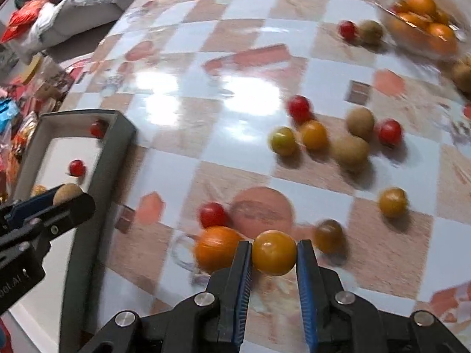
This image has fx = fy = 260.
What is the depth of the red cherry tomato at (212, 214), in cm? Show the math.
Actual size ≈ 2.1 cm
Opposite edges: (198, 216), (226, 213)
Size in pixels = √((226 − 198)² + (216 − 213)²) = 28 px
Distance = focal length × actual size ÷ size in pixels = 260 × 2.1 ÷ 28 = 19.5 cm
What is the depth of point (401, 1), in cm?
21.7
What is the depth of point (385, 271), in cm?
16.8
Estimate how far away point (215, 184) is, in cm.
21.6
